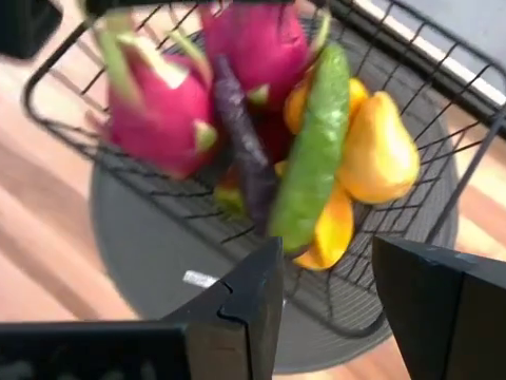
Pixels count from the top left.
Q1. The long green cucumber near column 311, row 148 vs the yellow pear-shaped fruit near column 378, row 148, closer to tool tip?
[A] the long green cucumber [B] the yellow pear-shaped fruit
A1. A

Q2. In the direction the gripper is pointing, how far off is the thin purple eggplant near column 245, row 148?
[A] 77 mm [B] 155 mm [C] 38 mm [D] 312 mm
A2. B

Q3. From the wrist camera, does the thin purple eggplant near column 245, row 148 show up left or right of the gripper?
[A] left [B] right
A3. A

